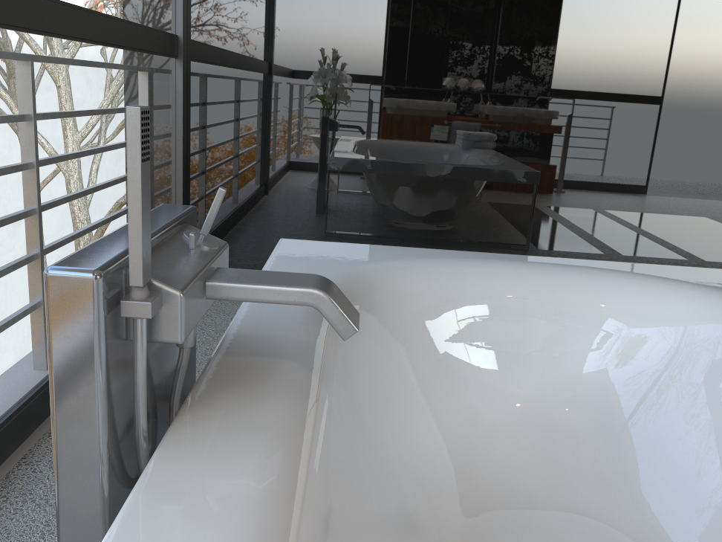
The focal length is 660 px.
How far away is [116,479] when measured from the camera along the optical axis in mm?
765

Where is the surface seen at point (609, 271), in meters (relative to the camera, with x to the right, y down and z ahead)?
(0.65, 0.00, 1.71)

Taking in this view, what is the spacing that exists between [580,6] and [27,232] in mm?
3392

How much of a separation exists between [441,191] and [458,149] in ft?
0.65

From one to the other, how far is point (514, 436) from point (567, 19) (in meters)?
1.92

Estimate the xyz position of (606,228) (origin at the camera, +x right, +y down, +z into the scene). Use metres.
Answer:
(1.12, -0.19, 2.99)

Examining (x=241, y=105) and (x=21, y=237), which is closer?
(x=21, y=237)

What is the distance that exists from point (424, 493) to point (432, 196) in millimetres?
1760

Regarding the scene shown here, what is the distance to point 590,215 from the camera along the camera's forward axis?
2977mm

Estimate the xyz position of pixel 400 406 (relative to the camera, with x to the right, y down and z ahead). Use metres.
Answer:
(0.09, 0.30, 1.49)

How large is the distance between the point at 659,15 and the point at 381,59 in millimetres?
1183

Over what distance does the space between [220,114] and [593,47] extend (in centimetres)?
163

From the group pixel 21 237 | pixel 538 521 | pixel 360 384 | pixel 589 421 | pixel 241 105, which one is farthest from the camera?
pixel 241 105

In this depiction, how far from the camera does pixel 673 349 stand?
1.57 metres

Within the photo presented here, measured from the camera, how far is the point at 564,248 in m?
3.02

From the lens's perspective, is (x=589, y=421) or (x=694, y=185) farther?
(x=694, y=185)

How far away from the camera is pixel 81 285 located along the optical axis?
2.21 feet

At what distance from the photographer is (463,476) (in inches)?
59.7

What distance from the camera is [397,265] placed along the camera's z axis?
164cm

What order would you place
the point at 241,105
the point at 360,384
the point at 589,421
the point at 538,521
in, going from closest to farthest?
the point at 360,384 → the point at 538,521 → the point at 589,421 → the point at 241,105

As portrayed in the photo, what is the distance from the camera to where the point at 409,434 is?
1.47m

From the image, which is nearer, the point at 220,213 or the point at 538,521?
the point at 538,521

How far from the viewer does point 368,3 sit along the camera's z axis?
2746 mm
